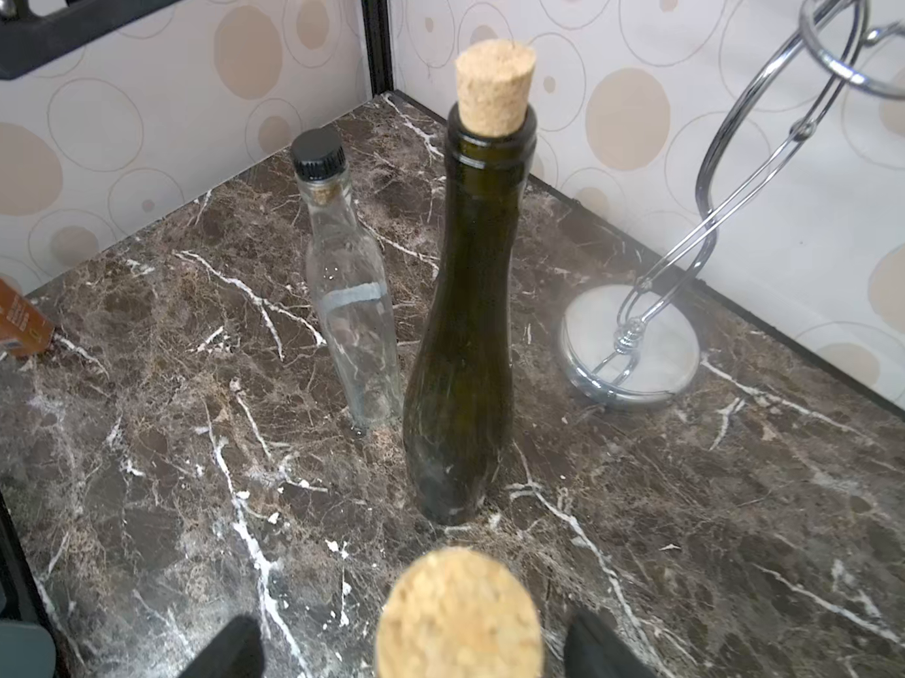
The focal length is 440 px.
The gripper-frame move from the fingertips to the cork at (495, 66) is 2.1 centimetres to the right, 10.7 centimetres up and 7.9 centimetres forward.
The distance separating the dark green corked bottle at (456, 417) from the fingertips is 14.8 centimetres.
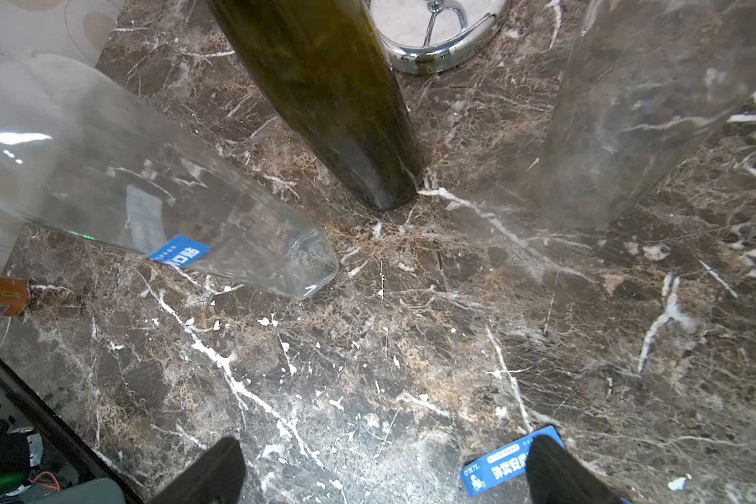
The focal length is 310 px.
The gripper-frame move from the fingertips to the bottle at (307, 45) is 3.7 centimetres to the left, 11.3 centimetres up and 11.0 centimetres forward.
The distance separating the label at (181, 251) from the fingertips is 15.2 centimetres.
